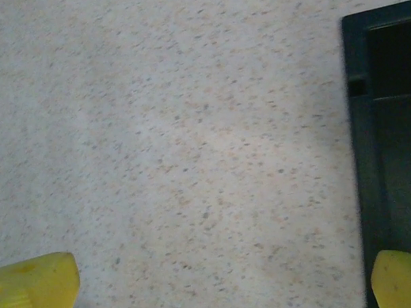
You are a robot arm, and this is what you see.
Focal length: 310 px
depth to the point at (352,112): 13.4 cm.
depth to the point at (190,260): 22.1 cm.
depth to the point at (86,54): 32.6 cm.
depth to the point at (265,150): 21.4 cm.
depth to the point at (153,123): 26.5 cm.
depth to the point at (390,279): 8.2 cm.
